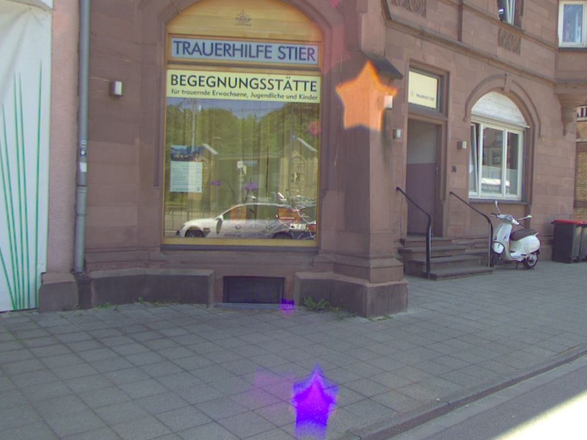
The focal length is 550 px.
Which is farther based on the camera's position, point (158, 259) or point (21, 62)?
point (158, 259)

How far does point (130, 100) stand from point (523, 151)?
10.6m

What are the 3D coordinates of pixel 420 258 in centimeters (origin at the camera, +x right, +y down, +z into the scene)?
(232, 67, 1003)

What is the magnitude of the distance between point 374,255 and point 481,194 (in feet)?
22.7

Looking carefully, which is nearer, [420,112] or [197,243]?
[197,243]

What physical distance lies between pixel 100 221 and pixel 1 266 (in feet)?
3.86

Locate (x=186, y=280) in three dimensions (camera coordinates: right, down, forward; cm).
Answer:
(-134, 72, 691)

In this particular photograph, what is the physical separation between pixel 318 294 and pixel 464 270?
4087mm

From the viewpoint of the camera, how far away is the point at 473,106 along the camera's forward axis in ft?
39.8

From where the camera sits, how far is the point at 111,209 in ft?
22.2

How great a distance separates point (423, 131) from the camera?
38.6 ft

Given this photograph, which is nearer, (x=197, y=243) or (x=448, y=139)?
(x=197, y=243)

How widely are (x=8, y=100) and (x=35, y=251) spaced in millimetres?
1629

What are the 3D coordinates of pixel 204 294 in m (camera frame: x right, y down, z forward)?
(-1.12, 0.90, 6.91)

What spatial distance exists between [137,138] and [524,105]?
10.3 metres

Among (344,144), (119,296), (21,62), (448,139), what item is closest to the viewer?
(21,62)

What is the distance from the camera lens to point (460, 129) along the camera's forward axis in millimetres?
11562

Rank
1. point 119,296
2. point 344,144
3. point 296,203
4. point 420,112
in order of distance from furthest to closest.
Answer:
point 420,112, point 296,203, point 344,144, point 119,296

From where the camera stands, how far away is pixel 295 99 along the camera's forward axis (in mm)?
7386

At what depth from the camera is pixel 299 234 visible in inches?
294

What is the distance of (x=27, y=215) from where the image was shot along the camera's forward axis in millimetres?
6145

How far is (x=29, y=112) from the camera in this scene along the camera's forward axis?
20.0ft

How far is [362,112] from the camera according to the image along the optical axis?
22.7ft
